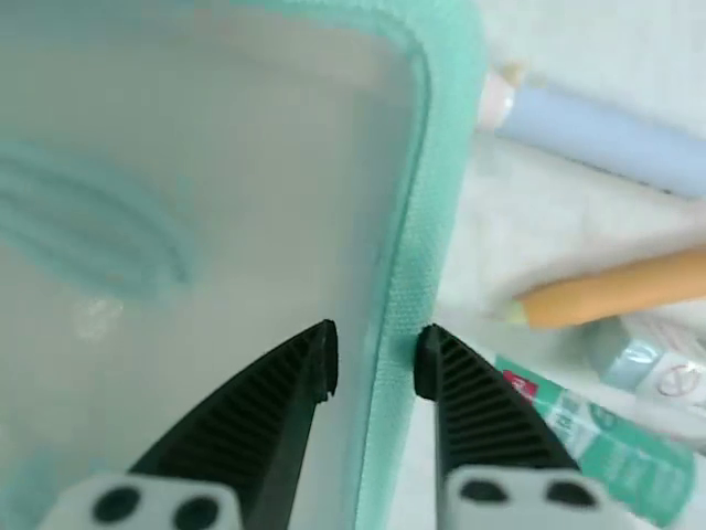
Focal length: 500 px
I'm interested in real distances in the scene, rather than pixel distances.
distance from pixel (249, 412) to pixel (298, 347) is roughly 24 millimetres
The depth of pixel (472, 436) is 94 millimetres.
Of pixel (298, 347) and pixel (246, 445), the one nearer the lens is pixel (246, 445).
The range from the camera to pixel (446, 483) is 82 millimetres.
